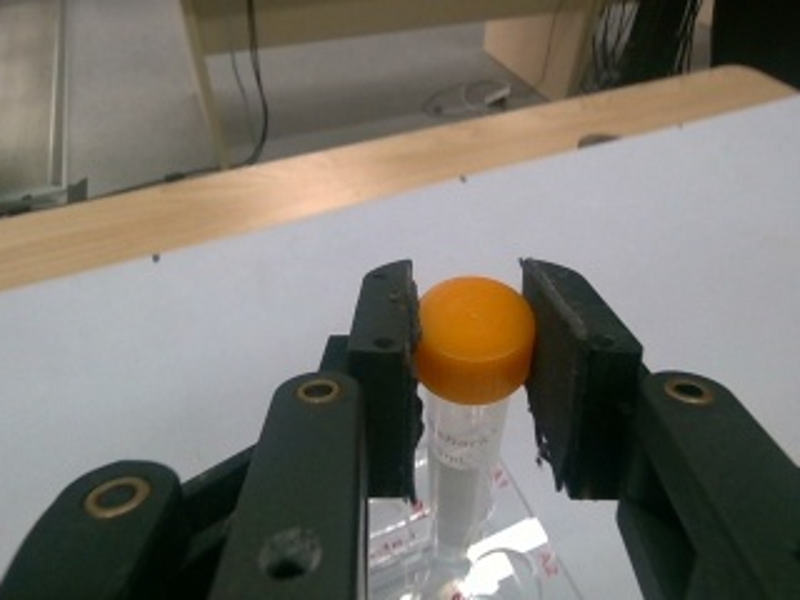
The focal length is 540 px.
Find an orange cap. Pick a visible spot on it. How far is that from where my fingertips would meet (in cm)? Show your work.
Where the fingertips would meet: at (460, 310), depth ~ 11.2 cm
Orange cap: at (476, 318), depth ~ 9.5 cm
Forward = object depth - fingertip depth = 9.5 - 11.2 = -1.7 cm
Right of the fingertips ~ 0.1 cm
Down from the fingertips ~ 0.1 cm
Distance = sqrt(forward**2 + right**2 + down**2) = sqrt((-1.7)**2 + 0.1**2 + 0.1**2) = 1.7 cm
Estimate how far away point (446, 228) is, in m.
0.333
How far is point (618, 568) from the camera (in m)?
0.199
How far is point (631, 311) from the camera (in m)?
0.290
